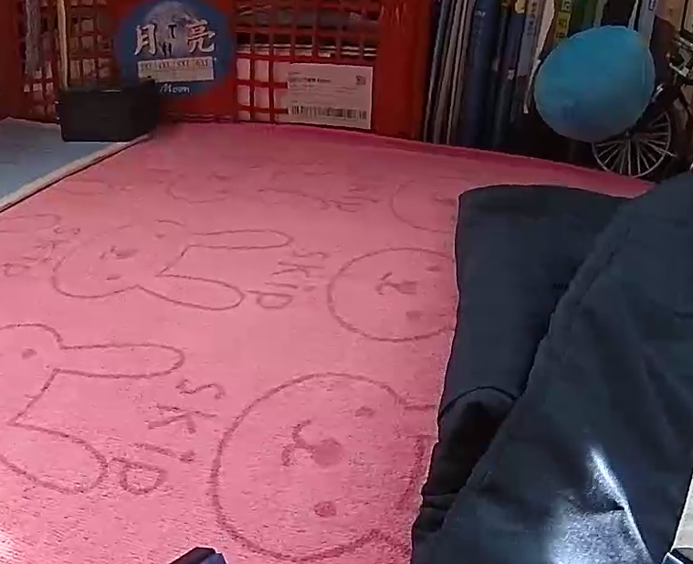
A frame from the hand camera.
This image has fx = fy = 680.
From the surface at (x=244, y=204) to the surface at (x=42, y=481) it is 7.8 in.
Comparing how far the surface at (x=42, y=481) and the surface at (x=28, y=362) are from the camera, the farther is the surface at (x=28, y=362).
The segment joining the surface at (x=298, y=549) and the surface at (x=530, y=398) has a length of 2.7 in.
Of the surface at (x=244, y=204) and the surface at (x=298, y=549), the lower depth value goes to the surface at (x=298, y=549).
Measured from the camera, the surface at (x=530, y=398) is 6.3 in away.
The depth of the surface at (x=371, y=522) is 6.7 in.
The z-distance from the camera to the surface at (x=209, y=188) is 14.7 in.
